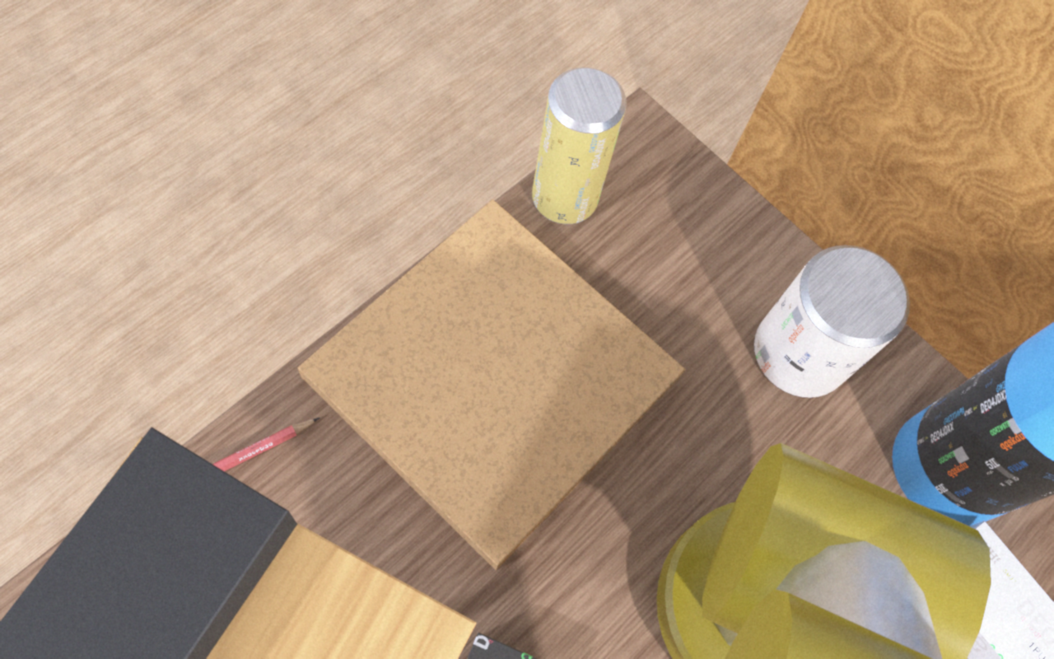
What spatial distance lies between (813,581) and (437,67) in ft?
4.723

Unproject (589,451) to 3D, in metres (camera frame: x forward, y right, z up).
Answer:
(0.676, 0.044, -0.084)

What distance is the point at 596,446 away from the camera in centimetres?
67.8

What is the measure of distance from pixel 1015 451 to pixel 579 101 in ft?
1.136

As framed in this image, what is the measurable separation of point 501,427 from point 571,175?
18.6 centimetres

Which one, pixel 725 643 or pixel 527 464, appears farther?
pixel 527 464

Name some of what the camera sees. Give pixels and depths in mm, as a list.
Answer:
- box (492, 380): 690 mm

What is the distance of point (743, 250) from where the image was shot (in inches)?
30.37

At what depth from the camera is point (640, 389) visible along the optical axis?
697 millimetres

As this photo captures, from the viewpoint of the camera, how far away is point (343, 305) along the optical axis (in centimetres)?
154.7

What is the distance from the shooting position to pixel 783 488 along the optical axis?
48.8cm

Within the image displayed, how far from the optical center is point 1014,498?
0.620m

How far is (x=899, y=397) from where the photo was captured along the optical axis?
0.734 meters

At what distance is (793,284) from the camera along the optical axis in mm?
663

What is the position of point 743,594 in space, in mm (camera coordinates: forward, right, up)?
(484, 107, -131)

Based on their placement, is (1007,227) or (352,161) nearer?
(1007,227)

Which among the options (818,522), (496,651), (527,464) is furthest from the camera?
(527,464)

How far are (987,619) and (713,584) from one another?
22.4cm
